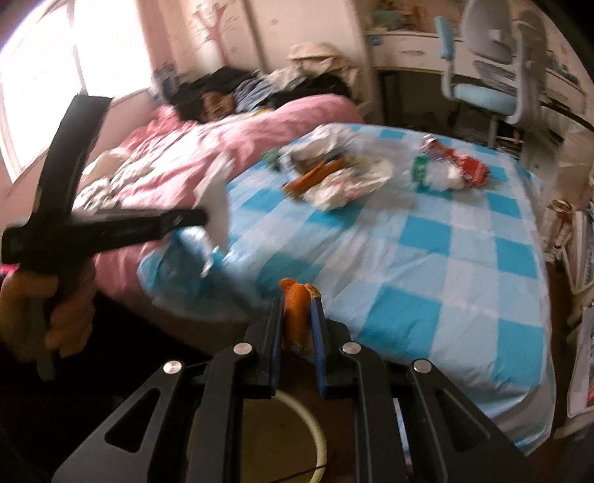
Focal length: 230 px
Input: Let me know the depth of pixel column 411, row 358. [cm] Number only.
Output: 13.7
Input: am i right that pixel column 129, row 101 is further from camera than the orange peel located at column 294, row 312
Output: yes
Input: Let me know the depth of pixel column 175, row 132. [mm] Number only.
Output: 880
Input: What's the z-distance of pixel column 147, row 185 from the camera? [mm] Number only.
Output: 436
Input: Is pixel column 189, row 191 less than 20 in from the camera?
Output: yes
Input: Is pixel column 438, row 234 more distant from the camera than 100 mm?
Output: yes
